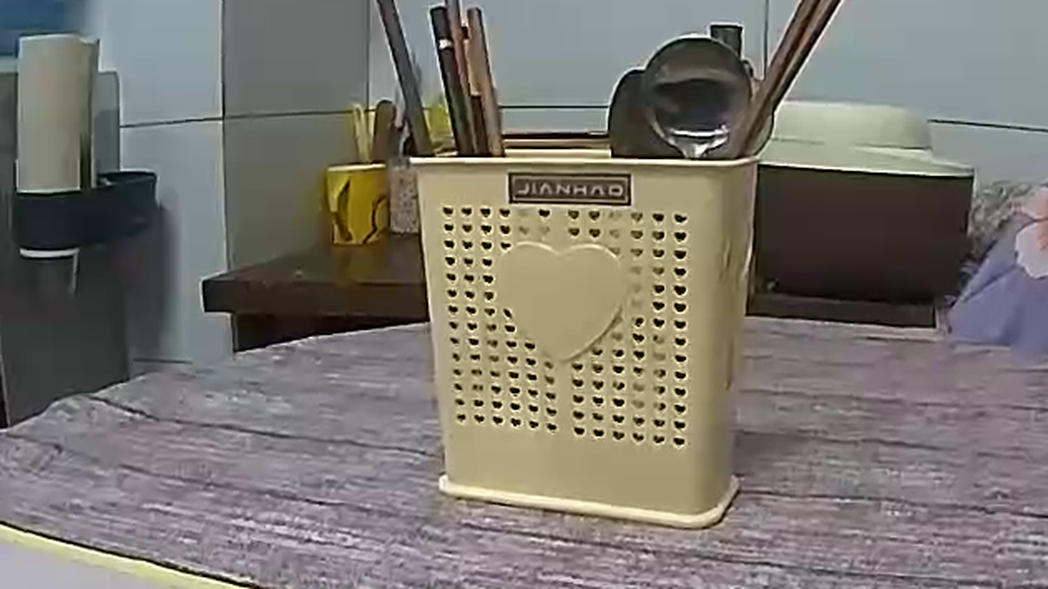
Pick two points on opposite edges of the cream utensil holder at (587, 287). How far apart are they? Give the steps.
Actual size ≈ 13.6 cm
Edge pixels: (431, 336), (738, 344)
Size in the image = √((738 - 431)² + (344 - 336)²) = 307 px
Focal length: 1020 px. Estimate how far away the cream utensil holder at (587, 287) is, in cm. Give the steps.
Distance from the camera = focal length · actual size / size in the image = 1020 · 13.6 / 307 = 45.2 cm
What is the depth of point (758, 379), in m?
0.665
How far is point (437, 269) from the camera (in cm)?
43.9
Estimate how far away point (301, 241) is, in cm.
131.5
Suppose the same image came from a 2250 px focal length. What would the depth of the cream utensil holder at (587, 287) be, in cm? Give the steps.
Distance from the camera = focal length · actual size / size in the image = 2250 · 13.6 / 307 = 99.7 cm
